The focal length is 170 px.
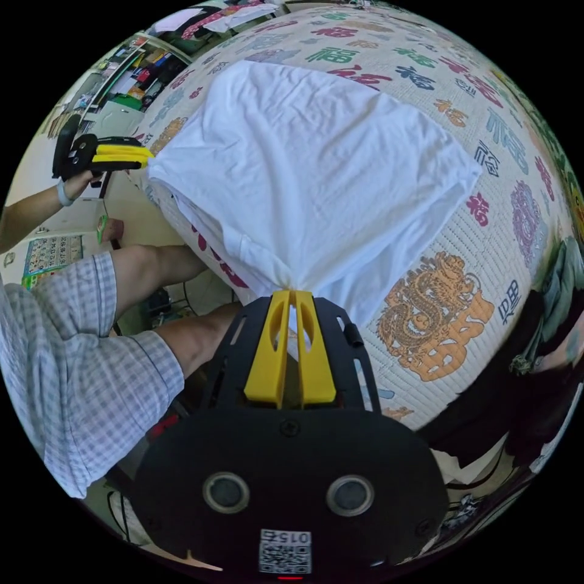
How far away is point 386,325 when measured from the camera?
0.20 meters

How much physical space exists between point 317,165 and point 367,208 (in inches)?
3.36

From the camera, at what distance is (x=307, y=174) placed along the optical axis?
188 millimetres

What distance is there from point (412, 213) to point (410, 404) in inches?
11.06

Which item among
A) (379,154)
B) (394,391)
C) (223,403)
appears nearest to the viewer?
(223,403)

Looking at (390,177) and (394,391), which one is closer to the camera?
(390,177)

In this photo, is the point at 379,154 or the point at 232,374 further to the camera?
the point at 379,154

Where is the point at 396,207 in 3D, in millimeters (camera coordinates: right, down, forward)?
(123, -107, 164)

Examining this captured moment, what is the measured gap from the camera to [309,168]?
184mm

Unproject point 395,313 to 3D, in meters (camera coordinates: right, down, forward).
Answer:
(0.127, 0.020, 0.190)

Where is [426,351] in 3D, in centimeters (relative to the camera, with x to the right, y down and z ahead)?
(18.3, 7.4, 18.6)

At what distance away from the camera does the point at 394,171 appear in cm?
15.5

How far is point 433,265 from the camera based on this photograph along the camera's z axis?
165mm

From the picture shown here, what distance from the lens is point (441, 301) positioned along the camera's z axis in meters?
0.17

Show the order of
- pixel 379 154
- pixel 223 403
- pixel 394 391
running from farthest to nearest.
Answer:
pixel 394 391 → pixel 379 154 → pixel 223 403

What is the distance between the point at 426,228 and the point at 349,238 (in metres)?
0.10

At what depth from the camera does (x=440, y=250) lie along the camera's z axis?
159 mm

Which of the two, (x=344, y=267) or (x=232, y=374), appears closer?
(x=232, y=374)

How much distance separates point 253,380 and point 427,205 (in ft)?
0.80

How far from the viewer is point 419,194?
152mm

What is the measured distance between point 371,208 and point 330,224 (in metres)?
0.06

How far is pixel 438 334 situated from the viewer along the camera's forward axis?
0.580 feet

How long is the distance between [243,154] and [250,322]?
26.2cm
